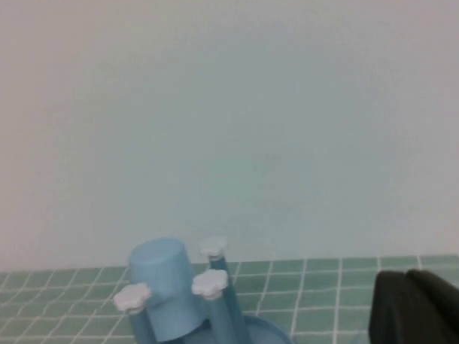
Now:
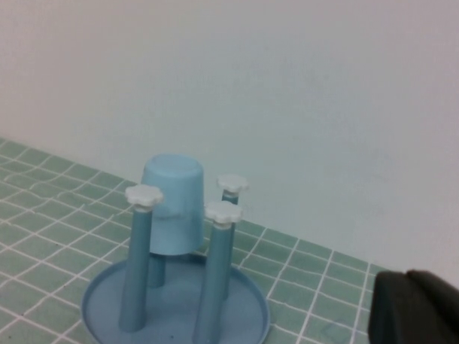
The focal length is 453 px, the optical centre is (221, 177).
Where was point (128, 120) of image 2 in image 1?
[106, 214]
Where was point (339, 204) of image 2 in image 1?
[325, 214]
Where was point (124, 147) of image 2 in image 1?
[113, 238]
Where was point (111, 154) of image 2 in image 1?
[105, 249]
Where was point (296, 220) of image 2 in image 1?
[294, 243]
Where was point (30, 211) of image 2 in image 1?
[49, 336]
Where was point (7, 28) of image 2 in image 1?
out of view
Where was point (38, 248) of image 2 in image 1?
out of view
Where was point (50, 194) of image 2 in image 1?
[62, 311]
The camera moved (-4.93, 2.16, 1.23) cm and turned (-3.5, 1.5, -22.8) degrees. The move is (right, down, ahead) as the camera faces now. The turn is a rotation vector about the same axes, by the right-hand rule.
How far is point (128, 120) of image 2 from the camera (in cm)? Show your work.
In image 1: (106, 214)
Lens distortion: small
With the camera's turn undone = (106, 214) rotated by (3.5, -1.5, 22.8) degrees = (94, 137)
Parallax in x = 94 - 128 = -34 px
Pixels from centre = 94 - 221 = -127 px
Depth = (focal length * move right - pixels from centre * move ahead) / parallax = (453 * (-4.93) - (-127) * 1.23) / (-34) = (-2233.29 - (-156.21)) / (-34) = -2077.08 / (-34) = 61.1 cm
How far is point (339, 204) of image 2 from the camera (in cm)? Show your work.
In image 1: (325, 214)
Lens distortion: small
With the camera's turn undone = (325, 214) rotated by (3.5, -1.5, 22.8) degrees = (296, 221)
Parallax in x = 296 - 339 = -43 px
Pixels from centre = 296 - 221 = 75 px
Depth = (focal length * move right - pixels from centre * move ahead) / parallax = (453 * (-4.93) - 75 * 1.23) / (-43) = (-2233.29 - 92.25) / (-43) = -2325.54 / (-43) = 54.1 cm
